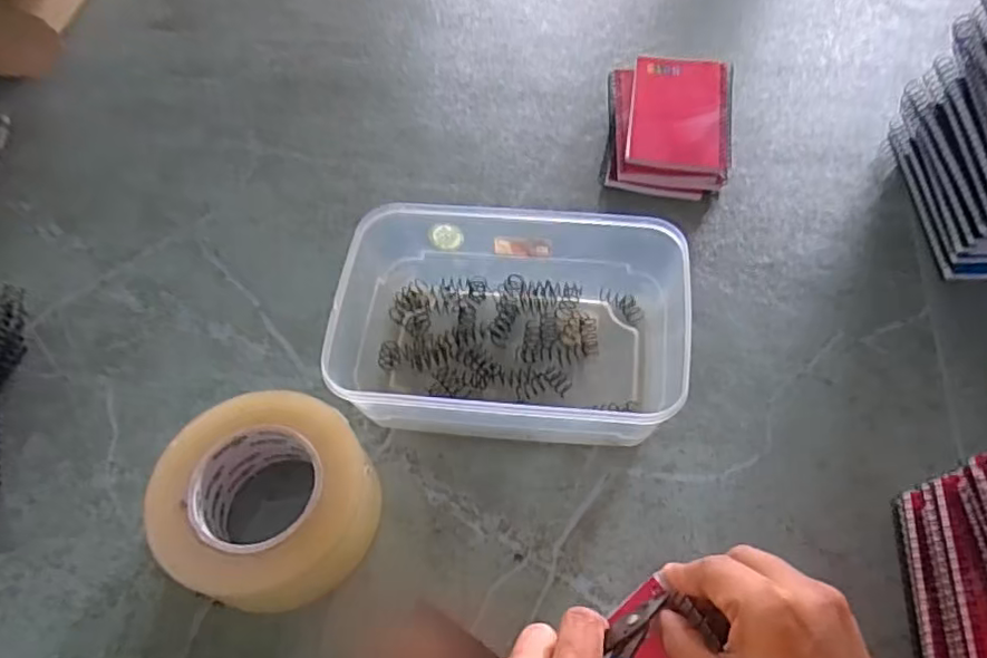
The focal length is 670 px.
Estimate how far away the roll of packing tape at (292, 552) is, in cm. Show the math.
Opposite edges: (142, 501), (382, 501)
Real span ≈ 15.3 cm
Span in the image = 382 − 142 = 240 px
Distance from the camera = focal length × real span / span in the image = 670 × 15.3 / 240 = 42.7 cm
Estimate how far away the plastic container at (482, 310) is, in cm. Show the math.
Opposite edges: (329, 314), (691, 339)
Real span ≈ 26.0 cm
Span in the image = √((691 − 329)² + (339 − 314)²) = 363 px
Distance from the camera = focal length × real span / span in the image = 670 × 26.0 / 363 = 48.0 cm
